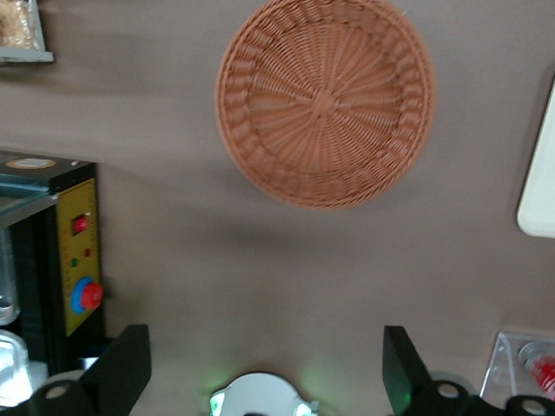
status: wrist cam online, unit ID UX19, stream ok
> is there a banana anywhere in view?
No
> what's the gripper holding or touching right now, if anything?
The gripper isn't holding anything.
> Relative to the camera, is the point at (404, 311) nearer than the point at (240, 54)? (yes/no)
No.
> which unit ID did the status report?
The reported unit ID is UX19.
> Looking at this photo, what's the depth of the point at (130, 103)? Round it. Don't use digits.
Sixty-two centimetres.
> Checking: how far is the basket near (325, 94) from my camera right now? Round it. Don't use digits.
Fifty-seven centimetres.
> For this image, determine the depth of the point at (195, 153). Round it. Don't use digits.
Sixty-three centimetres.
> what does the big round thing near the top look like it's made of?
Woven wicker or rattan
